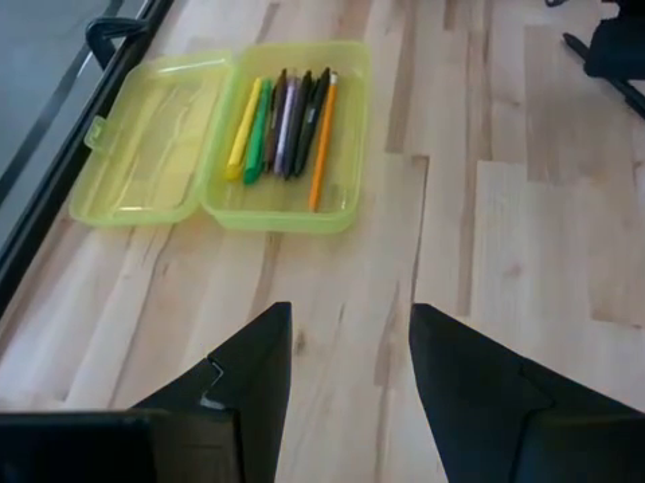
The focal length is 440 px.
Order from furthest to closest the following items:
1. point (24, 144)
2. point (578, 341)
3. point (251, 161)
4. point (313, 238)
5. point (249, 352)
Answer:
point (24, 144) > point (251, 161) > point (313, 238) > point (578, 341) > point (249, 352)

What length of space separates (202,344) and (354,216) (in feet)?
0.56

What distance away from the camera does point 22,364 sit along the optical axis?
1.183 feet

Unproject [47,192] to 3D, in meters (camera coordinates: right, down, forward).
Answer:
(-0.278, -0.050, 0.430)

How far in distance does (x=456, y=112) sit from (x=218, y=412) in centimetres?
43.8

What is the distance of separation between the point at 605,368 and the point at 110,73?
0.57 meters

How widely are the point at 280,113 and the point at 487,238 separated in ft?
0.78

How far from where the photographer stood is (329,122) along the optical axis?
0.44 meters

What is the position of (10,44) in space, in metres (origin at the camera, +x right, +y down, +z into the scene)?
(-1.502, -0.946, 2.037)

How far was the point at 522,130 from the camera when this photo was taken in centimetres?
42.0

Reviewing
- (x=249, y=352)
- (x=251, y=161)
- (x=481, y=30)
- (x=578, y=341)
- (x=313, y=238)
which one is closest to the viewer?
(x=249, y=352)

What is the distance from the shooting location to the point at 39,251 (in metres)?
0.41

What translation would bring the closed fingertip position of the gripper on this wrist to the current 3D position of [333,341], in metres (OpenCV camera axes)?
(0.001, 0.059, 0.233)

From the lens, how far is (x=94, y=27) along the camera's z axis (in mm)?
524

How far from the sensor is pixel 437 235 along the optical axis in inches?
14.83

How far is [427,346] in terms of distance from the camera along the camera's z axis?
0.298 feet

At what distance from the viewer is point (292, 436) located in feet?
1.02

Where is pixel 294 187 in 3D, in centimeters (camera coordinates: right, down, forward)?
(-2.7, -5.2, 41.7)

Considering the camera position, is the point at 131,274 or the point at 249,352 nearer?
the point at 249,352

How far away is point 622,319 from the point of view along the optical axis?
327 mm

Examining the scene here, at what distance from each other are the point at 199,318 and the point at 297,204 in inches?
5.32

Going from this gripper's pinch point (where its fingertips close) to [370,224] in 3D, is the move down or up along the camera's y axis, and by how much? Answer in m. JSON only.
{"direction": "up", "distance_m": 0.035}

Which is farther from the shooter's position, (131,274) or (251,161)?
(251,161)

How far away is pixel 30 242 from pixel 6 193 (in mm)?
1504

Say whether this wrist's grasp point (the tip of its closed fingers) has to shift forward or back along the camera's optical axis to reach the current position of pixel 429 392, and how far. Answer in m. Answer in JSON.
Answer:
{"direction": "back", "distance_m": 0.018}

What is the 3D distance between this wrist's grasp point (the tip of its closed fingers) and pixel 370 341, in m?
0.24
